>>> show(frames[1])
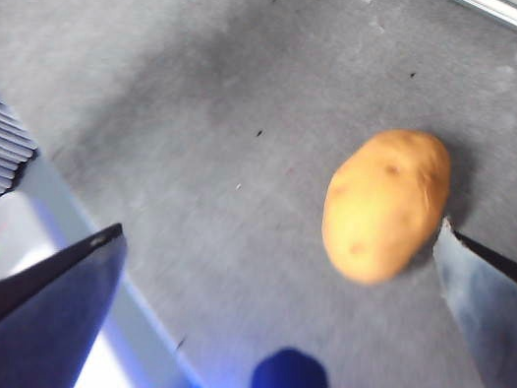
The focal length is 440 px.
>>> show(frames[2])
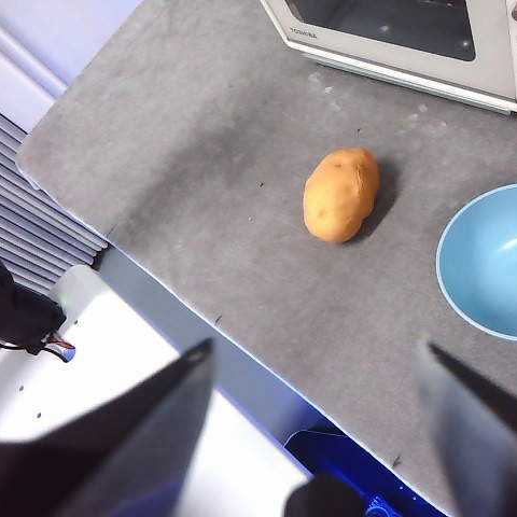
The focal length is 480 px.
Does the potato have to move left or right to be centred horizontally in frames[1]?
left
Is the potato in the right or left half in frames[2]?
right
